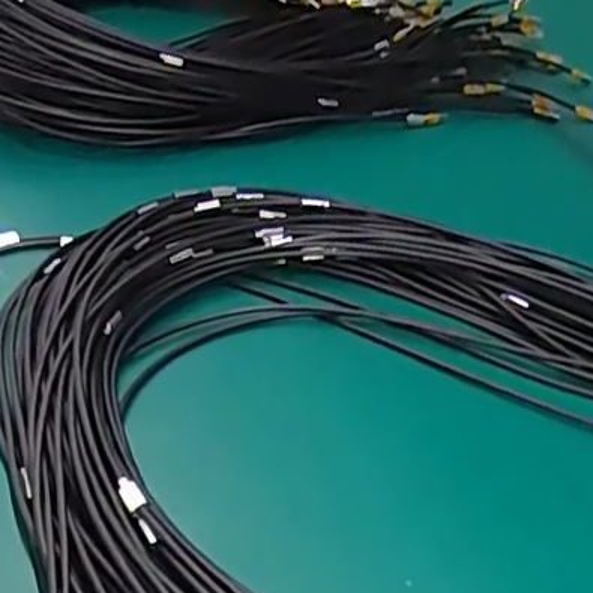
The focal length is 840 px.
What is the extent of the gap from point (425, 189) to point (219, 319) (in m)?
0.31

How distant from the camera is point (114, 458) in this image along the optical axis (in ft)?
1.22

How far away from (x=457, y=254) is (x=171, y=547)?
24.9 centimetres

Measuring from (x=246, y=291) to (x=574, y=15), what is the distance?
4.092 feet

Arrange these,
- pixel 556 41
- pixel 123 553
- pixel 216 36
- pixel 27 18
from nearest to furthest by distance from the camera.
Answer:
1. pixel 123 553
2. pixel 27 18
3. pixel 216 36
4. pixel 556 41

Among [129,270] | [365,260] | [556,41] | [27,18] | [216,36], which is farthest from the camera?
[556,41]

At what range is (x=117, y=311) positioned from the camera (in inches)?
17.42

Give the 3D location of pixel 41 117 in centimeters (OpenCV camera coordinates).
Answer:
(-18.0, -12.6, 58.3)

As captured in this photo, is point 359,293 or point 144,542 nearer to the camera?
point 144,542

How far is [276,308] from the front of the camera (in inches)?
19.25

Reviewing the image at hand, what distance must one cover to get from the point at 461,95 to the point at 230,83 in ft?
0.71

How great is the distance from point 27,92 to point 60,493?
32.8 centimetres

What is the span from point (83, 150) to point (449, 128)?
0.29 metres

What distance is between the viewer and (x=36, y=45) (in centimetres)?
56.8

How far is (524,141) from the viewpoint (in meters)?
0.72

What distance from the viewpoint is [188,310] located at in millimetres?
471

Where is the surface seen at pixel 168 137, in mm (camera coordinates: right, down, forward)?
(-92, -114, 595)

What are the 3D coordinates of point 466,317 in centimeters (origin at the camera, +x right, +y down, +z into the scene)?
(9.9, 1.2, 49.6)

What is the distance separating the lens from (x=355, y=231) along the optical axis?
0.51 meters

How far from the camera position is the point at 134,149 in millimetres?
599

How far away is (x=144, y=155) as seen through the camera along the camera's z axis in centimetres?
59.9

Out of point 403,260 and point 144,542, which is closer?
point 144,542

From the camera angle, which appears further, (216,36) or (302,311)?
(216,36)
